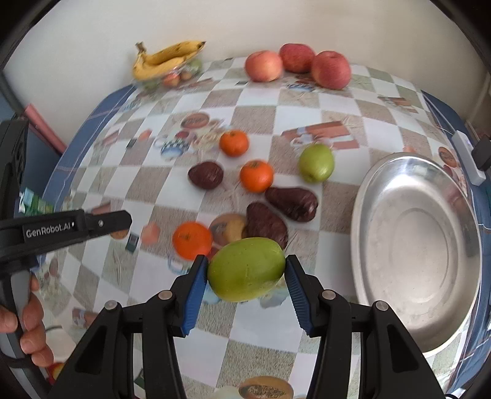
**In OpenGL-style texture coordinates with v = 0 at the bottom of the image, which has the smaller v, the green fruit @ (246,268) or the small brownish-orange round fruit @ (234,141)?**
the green fruit

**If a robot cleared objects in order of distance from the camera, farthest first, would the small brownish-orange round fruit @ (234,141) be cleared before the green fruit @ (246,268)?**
yes

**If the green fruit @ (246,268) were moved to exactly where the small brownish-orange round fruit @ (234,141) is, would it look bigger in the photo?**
no

